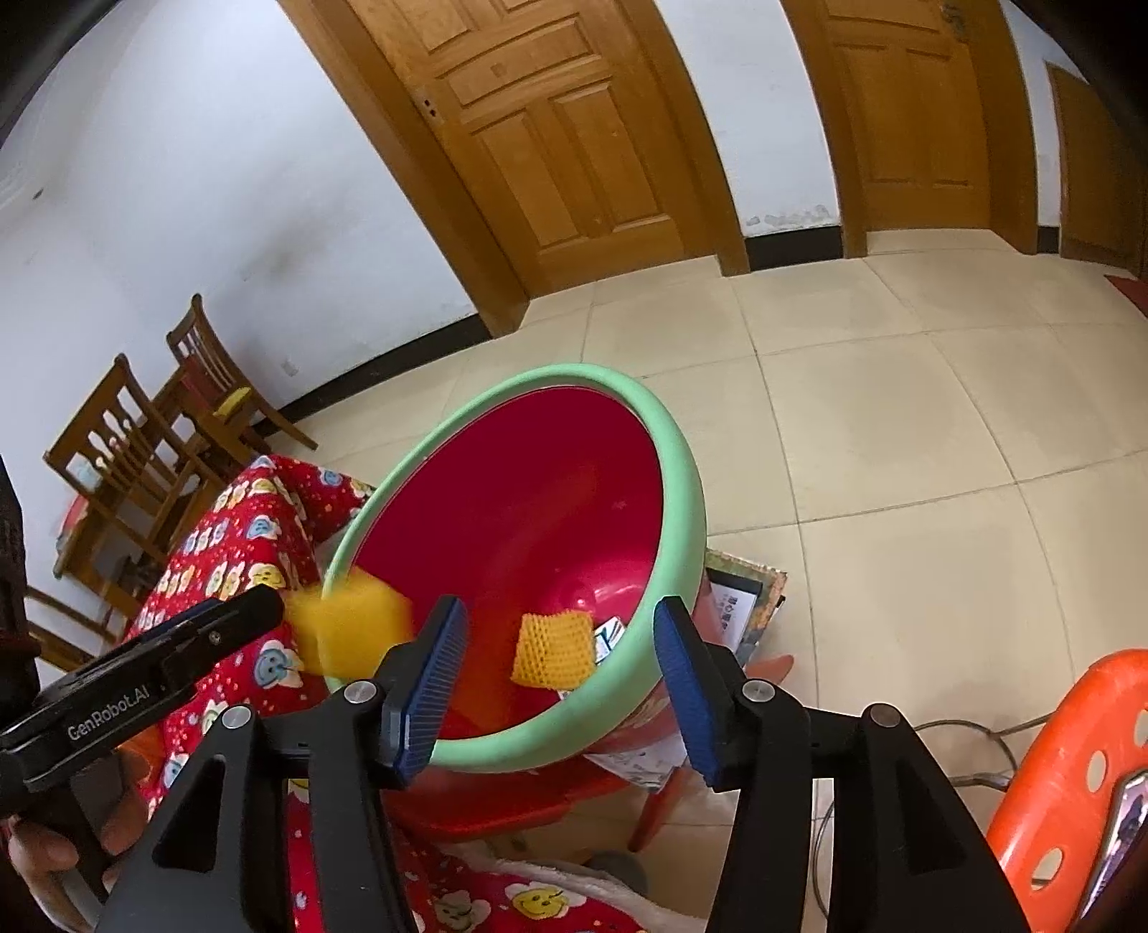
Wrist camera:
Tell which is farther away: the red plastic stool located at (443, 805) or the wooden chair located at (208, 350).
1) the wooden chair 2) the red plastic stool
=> 1) the wooden chair
